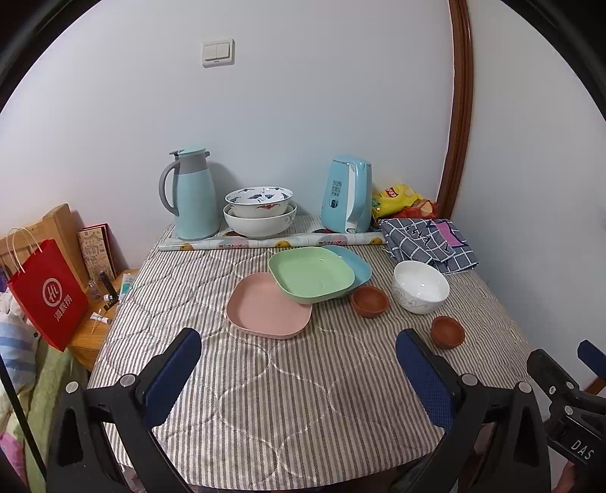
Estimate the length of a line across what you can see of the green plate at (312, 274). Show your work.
Actual span ≈ 13.6 cm
Edges: (277, 281), (348, 266)
Apparent span = √((348 − 277)² + (281 − 266)²) = 73 px
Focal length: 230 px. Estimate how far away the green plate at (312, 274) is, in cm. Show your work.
Distance from the camera = focal length × actual span / apparent span = 230 × 13.6 / 73 = 42.8 cm
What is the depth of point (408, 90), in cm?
53.6
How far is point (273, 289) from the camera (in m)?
0.438
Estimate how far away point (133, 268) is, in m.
0.749
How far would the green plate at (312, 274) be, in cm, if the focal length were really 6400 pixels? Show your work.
Distance from the camera = focal length × actual span / apparent span = 6400 × 13.6 / 73 = 1192.3 cm
